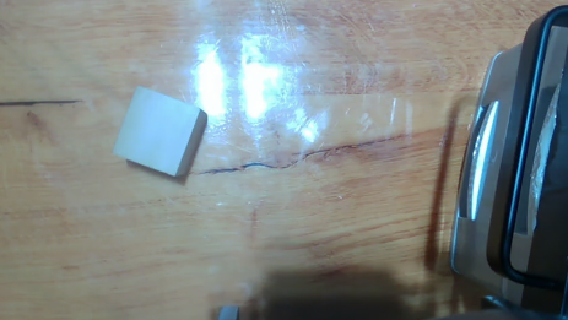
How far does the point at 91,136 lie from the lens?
0.421 meters

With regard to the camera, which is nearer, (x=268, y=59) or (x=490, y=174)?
(x=490, y=174)

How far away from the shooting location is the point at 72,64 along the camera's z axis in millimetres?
421

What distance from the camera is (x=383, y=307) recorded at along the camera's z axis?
429 mm

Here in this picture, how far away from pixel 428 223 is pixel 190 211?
7.23 inches

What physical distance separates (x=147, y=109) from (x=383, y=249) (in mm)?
206

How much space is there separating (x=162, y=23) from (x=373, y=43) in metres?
0.161

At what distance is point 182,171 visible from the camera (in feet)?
1.287

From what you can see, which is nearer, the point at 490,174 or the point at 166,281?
the point at 490,174

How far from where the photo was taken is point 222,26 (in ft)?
1.394

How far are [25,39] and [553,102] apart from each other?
1.195ft

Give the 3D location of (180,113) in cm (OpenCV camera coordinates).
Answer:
(-7.0, -3.2, 37.4)

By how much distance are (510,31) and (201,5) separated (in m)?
0.235

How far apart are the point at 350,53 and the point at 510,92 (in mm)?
122

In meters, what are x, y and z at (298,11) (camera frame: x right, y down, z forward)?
(0.011, -0.113, 0.427)

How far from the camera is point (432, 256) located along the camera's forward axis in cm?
43.1

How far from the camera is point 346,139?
0.429 m

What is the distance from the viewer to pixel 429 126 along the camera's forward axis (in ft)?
1.413

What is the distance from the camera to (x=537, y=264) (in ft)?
0.925

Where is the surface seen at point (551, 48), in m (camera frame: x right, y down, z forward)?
(0.148, -0.062, 0.318)
